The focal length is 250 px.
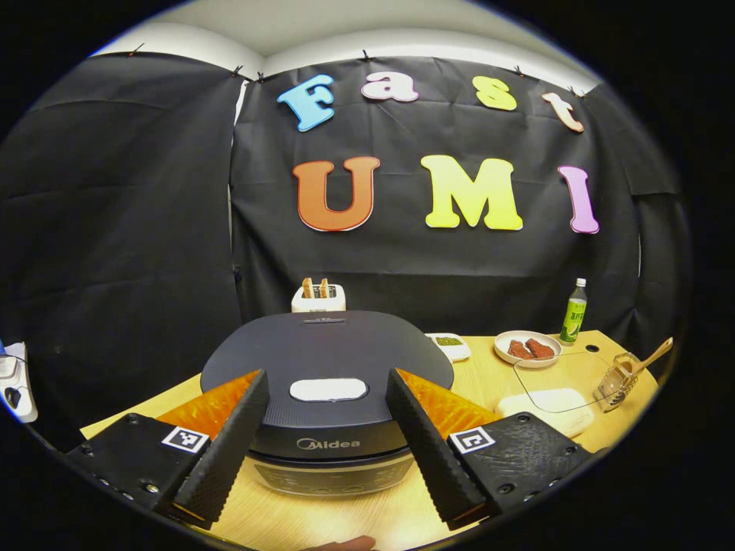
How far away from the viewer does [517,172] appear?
0.671 metres

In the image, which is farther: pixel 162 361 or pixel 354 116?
pixel 354 116

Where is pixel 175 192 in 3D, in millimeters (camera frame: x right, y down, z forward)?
(-626, -324, 581)

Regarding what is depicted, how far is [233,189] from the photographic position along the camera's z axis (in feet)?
2.573

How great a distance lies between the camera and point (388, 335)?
23.3 centimetres

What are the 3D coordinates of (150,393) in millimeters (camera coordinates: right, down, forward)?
(-738, 473, 489)

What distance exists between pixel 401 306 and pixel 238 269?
0.627 metres

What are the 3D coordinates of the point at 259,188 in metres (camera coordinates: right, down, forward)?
(-0.392, -0.371, 0.791)

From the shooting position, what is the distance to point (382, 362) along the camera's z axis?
0.607 feet

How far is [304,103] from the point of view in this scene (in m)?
0.735

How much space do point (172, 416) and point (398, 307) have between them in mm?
758

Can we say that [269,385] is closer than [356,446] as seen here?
No

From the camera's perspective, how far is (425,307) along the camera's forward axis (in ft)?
2.576

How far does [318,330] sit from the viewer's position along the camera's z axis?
23.8 centimetres

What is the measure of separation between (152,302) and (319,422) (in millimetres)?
781

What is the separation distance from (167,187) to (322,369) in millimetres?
833

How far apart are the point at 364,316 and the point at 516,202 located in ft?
2.437

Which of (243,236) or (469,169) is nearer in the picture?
(469,169)

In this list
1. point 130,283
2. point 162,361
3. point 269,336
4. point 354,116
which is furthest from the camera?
point 354,116

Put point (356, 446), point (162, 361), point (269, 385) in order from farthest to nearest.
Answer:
point (162, 361)
point (269, 385)
point (356, 446)

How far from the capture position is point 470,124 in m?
0.673

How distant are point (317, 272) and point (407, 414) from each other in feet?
2.421

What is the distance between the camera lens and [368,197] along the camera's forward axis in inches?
30.34
